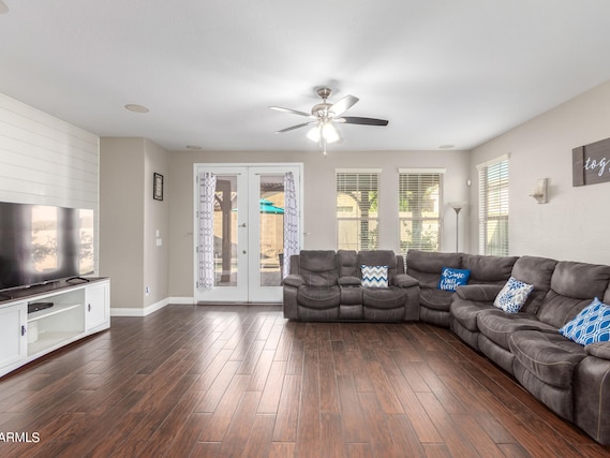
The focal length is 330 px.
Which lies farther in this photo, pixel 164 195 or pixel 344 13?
pixel 164 195

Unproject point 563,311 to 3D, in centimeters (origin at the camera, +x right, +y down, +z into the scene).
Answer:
(241, 77, 305)

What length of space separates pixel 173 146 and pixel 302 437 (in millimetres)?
4963

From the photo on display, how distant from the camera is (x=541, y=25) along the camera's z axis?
2.24 m

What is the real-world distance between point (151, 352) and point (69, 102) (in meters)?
2.91

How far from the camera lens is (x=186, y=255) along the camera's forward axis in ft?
19.4

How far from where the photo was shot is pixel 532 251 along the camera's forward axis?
13.9ft

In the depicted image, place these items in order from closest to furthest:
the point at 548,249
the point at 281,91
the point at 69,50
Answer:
the point at 69,50 → the point at 281,91 → the point at 548,249

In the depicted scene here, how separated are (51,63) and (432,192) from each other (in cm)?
549

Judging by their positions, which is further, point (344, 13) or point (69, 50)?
point (69, 50)

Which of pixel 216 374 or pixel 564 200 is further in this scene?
pixel 564 200

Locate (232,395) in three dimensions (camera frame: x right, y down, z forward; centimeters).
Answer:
(-58, 132, 261)

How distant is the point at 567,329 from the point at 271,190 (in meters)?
4.51

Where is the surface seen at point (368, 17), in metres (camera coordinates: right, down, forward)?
(0.42, -1.41, 2.18)

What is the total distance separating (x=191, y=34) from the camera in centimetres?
240

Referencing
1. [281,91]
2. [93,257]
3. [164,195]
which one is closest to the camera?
[281,91]

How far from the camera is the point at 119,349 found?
3.66 m

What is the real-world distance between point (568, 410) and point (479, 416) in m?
0.55

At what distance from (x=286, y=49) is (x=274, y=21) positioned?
0.34 meters

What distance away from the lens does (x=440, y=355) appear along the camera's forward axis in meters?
3.42

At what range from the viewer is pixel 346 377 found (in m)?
2.92

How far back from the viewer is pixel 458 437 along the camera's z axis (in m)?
2.08

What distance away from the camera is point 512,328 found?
2.85 metres
